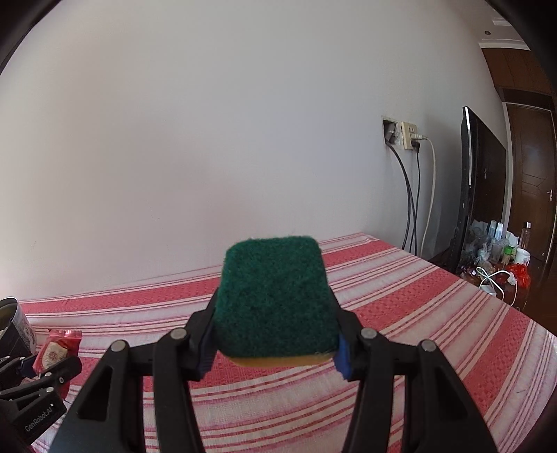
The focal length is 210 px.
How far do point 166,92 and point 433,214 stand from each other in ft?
3.021

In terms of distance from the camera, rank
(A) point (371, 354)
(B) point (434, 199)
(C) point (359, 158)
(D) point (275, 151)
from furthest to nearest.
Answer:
(B) point (434, 199) > (C) point (359, 158) > (D) point (275, 151) > (A) point (371, 354)

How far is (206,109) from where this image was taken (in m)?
0.320

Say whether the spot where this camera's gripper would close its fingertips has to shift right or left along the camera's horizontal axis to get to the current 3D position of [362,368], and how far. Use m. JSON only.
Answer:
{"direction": "right", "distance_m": 0.030}

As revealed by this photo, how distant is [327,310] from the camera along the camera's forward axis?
0.083 metres

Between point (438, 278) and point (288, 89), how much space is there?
454mm

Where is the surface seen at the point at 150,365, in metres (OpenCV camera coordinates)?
(-0.045, 0.046, 0.058)

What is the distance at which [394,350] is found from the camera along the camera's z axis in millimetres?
65

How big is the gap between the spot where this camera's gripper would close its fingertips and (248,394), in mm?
111

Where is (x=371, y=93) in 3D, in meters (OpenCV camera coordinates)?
(0.259, -0.381, 0.422)

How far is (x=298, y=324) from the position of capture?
0.260ft

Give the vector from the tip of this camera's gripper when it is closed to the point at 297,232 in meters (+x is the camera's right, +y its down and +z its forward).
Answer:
(0.053, -0.049, 0.333)

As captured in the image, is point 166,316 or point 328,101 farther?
point 328,101

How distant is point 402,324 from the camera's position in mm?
211

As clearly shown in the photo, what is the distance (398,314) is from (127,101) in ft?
1.784

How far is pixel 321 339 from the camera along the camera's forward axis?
7.6cm

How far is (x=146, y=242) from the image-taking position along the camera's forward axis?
0.352 meters

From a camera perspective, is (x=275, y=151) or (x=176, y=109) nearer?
(x=176, y=109)

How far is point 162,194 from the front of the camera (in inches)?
13.40

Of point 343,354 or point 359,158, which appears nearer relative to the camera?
point 343,354

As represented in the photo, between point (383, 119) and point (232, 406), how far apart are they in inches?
26.01

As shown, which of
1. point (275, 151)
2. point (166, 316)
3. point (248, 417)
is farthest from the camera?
point (275, 151)

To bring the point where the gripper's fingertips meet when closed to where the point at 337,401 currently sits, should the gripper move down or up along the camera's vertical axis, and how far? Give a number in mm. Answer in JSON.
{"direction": "down", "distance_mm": 105}

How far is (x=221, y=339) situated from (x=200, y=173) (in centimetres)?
33.6

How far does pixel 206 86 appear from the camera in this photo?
303 millimetres

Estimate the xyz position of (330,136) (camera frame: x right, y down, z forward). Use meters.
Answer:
(0.128, -0.225, 0.422)

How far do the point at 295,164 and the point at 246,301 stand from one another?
1.237 feet
